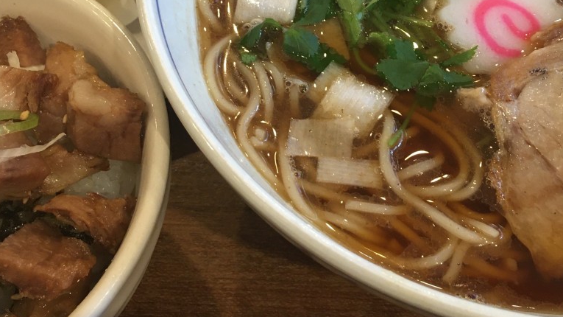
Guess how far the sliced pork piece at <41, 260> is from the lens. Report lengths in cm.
25.8 centimeters

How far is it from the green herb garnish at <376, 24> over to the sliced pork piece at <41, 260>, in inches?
4.9 inches

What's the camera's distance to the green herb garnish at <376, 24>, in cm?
29.1 centimeters

